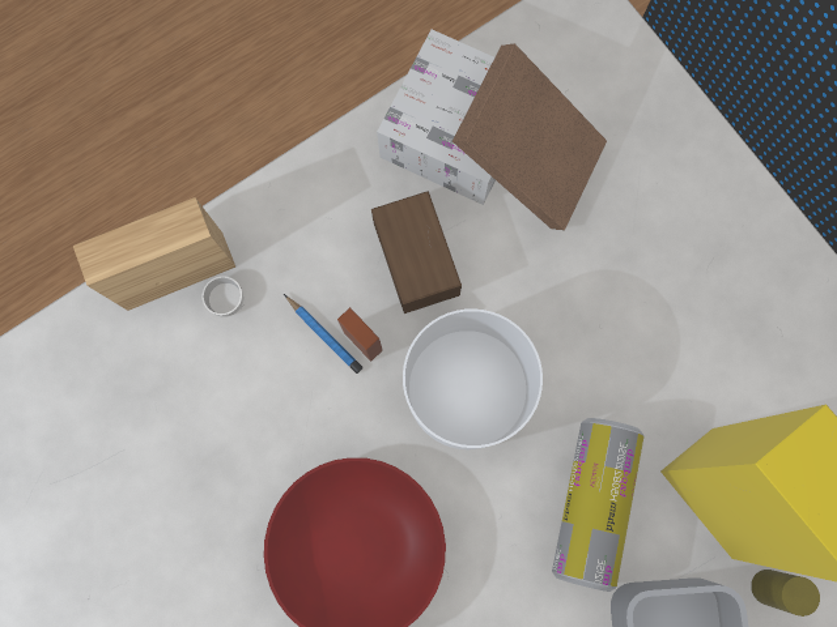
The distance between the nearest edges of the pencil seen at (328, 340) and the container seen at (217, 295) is 3.5 cm.
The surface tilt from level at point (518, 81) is 42 deg.
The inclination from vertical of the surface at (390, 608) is 51 deg.
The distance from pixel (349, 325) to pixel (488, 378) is 13.8 cm.
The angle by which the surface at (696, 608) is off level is 0 deg.
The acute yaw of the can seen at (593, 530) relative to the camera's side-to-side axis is 77 deg.
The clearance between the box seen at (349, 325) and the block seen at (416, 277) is 3.6 cm.
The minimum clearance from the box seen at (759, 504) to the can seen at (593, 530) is 2.6 cm.
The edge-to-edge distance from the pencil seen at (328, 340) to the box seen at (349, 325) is 0.8 cm.
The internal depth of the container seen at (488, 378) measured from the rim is 7.7 cm.
